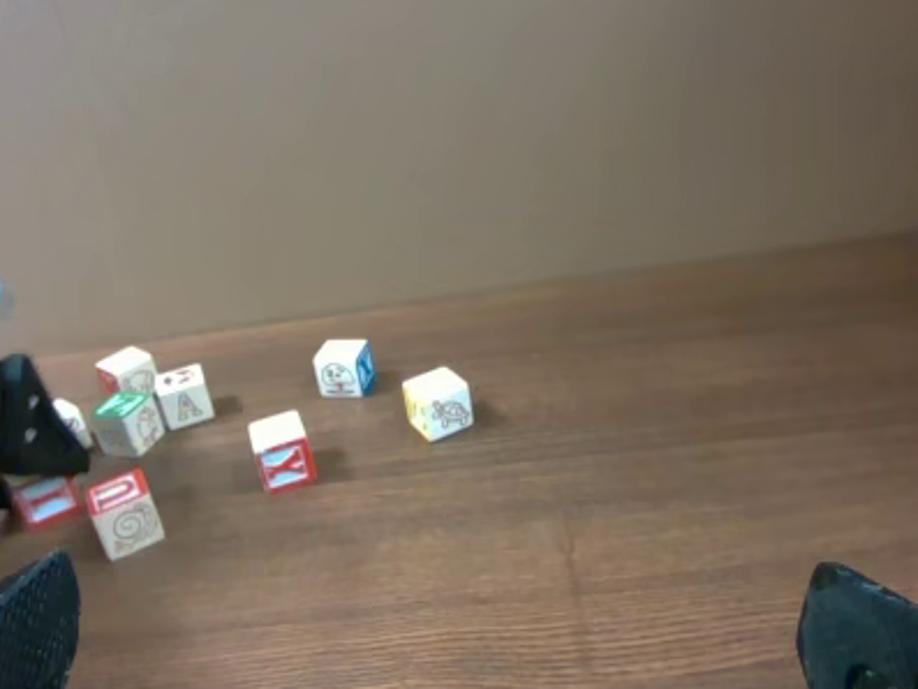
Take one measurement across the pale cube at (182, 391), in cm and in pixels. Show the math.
Real span ≈ 3.7 cm
Endpoints: (176, 371), (192, 424)
Span in pixels = √((192 - 176)² + (424 - 371)²) = 55 px
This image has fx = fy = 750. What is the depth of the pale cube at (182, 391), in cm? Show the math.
Distance from the camera = focal length × real span / span in pixels = 750 × 3.7 / 55 = 50.5 cm
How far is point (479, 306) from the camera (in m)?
0.62
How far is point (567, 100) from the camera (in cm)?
57.7
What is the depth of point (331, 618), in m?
0.34
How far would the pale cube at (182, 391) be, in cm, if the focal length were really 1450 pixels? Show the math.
Distance from the camera = focal length × real span / span in pixels = 1450 × 3.7 / 55 = 97.5 cm
